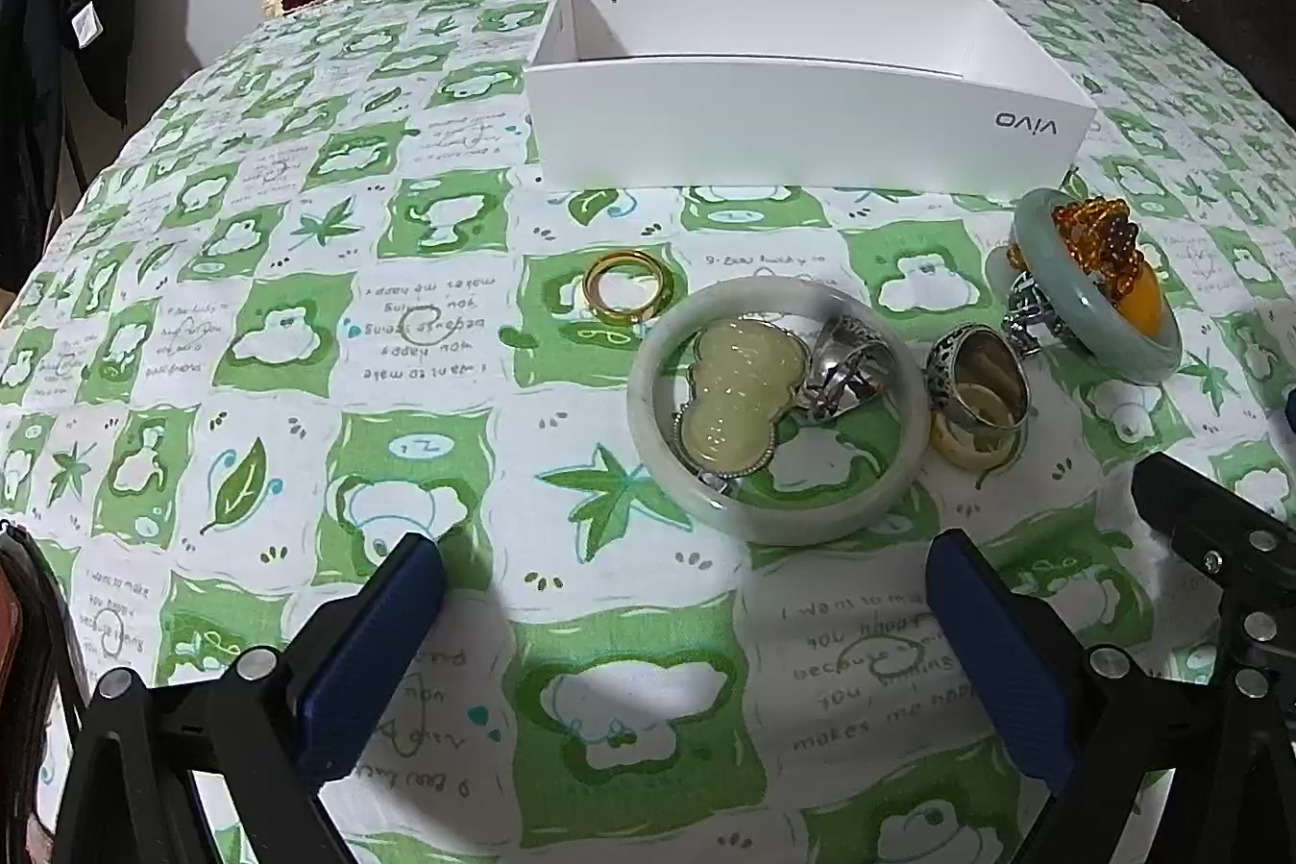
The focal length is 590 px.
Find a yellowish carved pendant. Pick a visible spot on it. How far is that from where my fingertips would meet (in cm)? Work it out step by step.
Where the fingertips would meet: pixel (685, 527), depth ≈ 13.1 cm
Yellowish carved pendant: pixel (750, 366), depth ≈ 14.1 cm
Ahead = object depth - fingertip depth = 14.1 - 13.1 = 1.0 cm
Right of the fingertips ≈ 1.6 cm
Down from the fingertips ≈ -3.6 cm
Total distance = √(ahead² + right² + down²) = √(1.0² + 1.6² + (-3.6)²) = 4.1 cm
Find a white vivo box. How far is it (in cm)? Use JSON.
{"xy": [660, 76], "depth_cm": 15.0}
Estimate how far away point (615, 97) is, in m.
0.16
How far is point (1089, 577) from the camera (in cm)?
10.6
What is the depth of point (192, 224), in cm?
18.2
